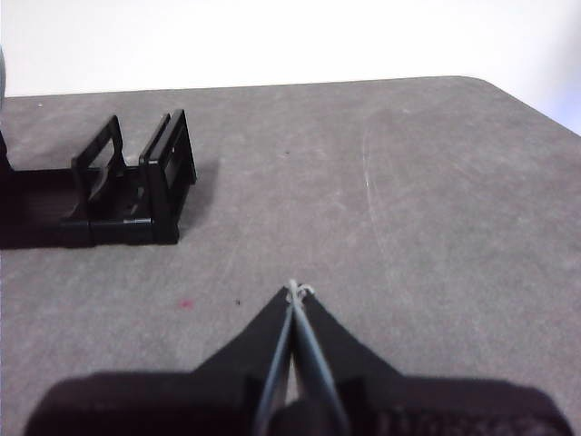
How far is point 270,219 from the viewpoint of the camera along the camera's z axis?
0.377m

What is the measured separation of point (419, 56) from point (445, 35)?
52mm

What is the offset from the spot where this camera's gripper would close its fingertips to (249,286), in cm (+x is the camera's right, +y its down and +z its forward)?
(-3.6, 2.6, 16.9)

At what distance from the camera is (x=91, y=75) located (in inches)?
27.03

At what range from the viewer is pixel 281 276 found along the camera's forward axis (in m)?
0.312

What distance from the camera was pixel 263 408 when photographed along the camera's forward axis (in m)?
0.079

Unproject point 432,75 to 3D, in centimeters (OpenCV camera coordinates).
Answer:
(24.5, -25.7, 74.8)

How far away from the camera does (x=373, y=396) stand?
0.180 ft

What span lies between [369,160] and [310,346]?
15.74 inches

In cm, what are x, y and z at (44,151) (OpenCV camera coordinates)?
(-31.3, -8.1, 50.7)

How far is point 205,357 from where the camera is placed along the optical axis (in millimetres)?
252

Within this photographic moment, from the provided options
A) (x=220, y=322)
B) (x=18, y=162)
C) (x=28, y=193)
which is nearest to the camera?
(x=220, y=322)

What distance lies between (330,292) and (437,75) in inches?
23.47

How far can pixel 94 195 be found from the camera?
0.364 meters

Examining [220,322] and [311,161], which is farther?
[311,161]

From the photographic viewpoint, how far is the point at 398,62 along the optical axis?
729 millimetres

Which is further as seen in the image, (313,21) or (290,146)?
(313,21)

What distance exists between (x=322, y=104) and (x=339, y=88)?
84 mm

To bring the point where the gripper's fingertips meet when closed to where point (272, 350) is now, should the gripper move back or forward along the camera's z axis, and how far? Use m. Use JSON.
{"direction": "back", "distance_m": 0.046}

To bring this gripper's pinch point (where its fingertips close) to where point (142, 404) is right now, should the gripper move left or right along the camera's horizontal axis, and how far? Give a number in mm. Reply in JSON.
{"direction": "left", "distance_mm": 19}

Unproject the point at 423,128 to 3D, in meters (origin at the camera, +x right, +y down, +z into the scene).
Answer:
(0.168, -0.118, 0.549)

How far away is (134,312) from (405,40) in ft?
2.097

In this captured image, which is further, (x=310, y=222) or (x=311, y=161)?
(x=311, y=161)

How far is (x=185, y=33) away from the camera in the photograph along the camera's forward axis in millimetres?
668

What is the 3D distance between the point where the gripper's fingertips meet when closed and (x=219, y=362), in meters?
0.054

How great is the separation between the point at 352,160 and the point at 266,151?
106 millimetres

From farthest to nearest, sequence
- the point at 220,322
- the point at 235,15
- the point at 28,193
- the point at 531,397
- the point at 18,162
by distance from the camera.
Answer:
the point at 235,15
the point at 18,162
the point at 28,193
the point at 220,322
the point at 531,397
